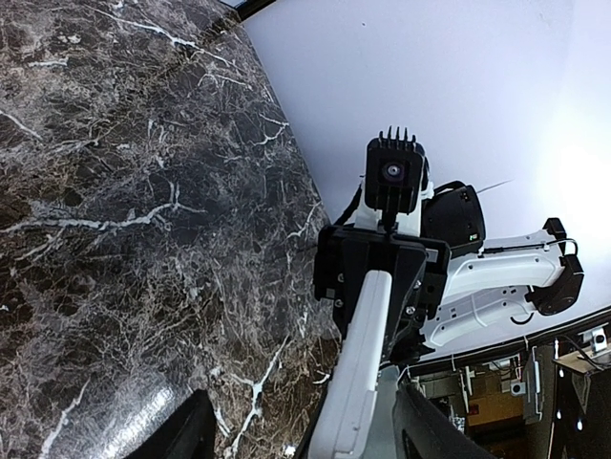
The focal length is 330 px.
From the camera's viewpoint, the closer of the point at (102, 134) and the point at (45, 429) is the point at (45, 429).
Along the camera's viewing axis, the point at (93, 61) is 25.5 cm out.
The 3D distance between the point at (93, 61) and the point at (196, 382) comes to 32.8 cm.
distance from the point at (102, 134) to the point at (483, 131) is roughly 67.0 cm
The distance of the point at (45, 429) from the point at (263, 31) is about 82.4 cm.
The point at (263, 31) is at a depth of 68.9 cm.
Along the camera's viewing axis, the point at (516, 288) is 40.2 cm out.
